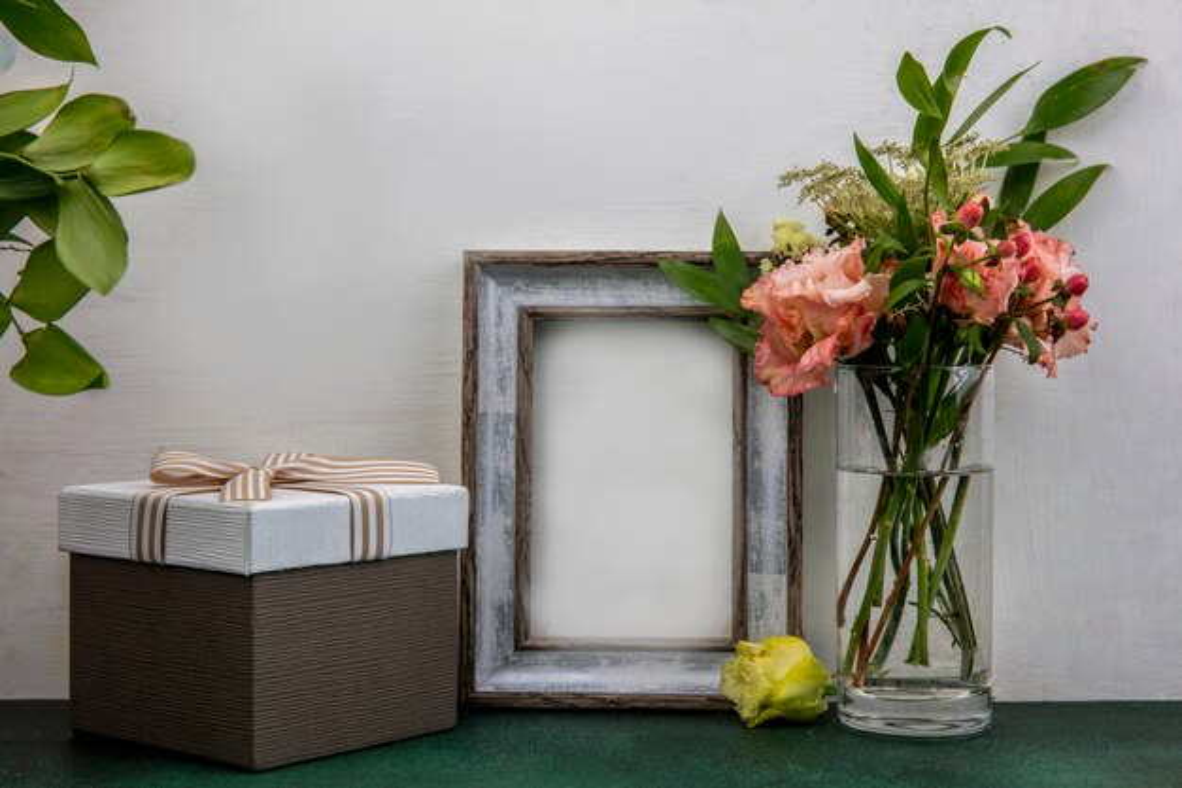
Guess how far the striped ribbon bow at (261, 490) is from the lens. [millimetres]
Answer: 1017 millimetres
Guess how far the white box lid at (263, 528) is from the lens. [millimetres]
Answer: 993 millimetres
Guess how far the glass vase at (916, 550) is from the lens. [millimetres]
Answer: 1076 millimetres
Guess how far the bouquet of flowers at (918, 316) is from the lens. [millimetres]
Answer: 1043 millimetres
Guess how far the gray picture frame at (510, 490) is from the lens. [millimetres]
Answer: 1126 millimetres
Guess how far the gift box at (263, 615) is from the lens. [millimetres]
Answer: 998 millimetres
